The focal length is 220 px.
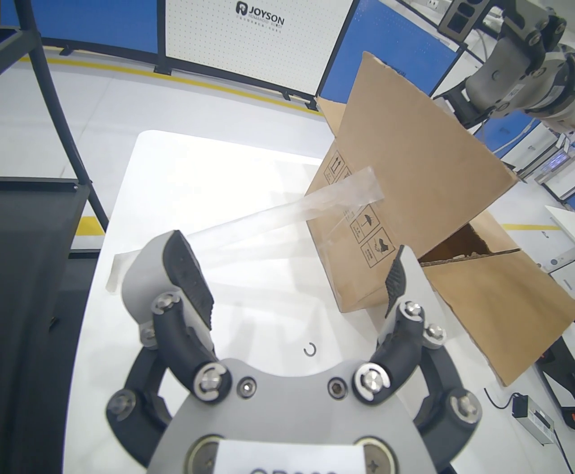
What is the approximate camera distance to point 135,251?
0.292 meters

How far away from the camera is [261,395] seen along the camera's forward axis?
0.055 m

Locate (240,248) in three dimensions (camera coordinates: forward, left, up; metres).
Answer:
(0.355, 0.088, -0.019)

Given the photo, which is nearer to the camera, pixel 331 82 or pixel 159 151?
pixel 159 151

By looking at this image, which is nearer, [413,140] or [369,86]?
[413,140]

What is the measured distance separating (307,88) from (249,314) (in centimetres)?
254.4

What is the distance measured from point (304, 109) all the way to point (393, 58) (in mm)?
1038

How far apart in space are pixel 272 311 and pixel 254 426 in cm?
27.0

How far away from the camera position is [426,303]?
0.295 feet

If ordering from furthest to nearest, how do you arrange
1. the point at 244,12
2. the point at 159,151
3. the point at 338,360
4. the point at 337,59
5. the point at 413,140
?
the point at 337,59
the point at 244,12
the point at 159,151
the point at 338,360
the point at 413,140

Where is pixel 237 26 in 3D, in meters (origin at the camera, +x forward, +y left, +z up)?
(1.660, 0.467, 1.730)

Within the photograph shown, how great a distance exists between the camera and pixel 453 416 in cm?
5.5

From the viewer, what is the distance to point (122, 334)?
233 mm

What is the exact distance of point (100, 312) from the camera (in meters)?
0.238

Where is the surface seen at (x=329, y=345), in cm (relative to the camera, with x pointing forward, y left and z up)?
(30.9, -5.1, -15.8)

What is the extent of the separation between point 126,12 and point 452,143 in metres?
2.435

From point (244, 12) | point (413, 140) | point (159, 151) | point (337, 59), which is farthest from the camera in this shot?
point (337, 59)

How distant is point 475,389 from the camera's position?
1.104 ft

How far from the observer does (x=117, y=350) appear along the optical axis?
223 mm

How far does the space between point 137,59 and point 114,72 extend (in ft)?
0.853

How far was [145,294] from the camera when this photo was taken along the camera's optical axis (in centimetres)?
7.4

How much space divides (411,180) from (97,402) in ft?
1.247
